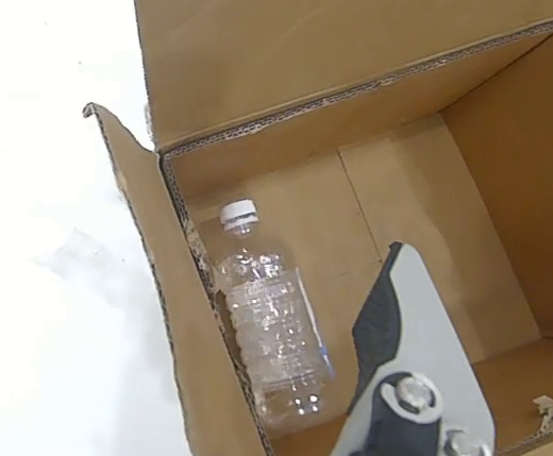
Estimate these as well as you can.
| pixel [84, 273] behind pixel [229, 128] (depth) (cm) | 11.0 |
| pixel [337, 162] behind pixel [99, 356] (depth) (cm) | 8.6 |
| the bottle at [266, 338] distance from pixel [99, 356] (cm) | 14.5 |
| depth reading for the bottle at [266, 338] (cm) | 45.3 |
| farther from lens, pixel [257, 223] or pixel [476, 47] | pixel [257, 223] |
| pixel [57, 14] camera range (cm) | 45.9 |
